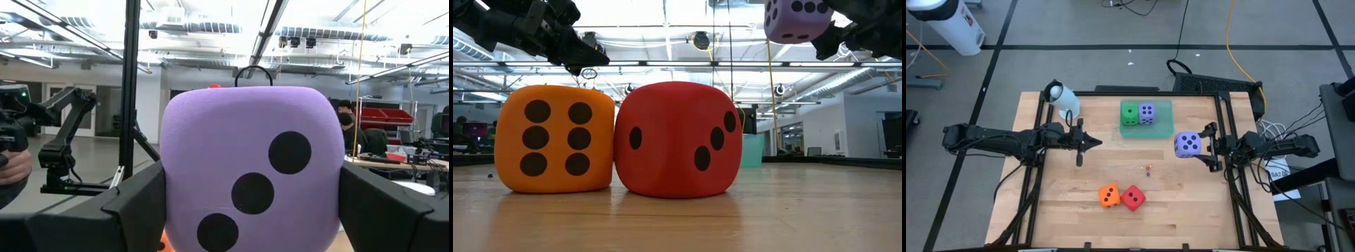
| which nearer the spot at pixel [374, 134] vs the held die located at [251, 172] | held die located at [251, 172] |
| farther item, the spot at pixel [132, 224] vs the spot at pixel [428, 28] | spot at pixel [428, 28] |
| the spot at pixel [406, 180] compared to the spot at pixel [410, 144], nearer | spot at pixel [406, 180] |
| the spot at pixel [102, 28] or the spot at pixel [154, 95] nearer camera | spot at pixel [102, 28] |
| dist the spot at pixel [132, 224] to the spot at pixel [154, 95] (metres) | 5.5 |
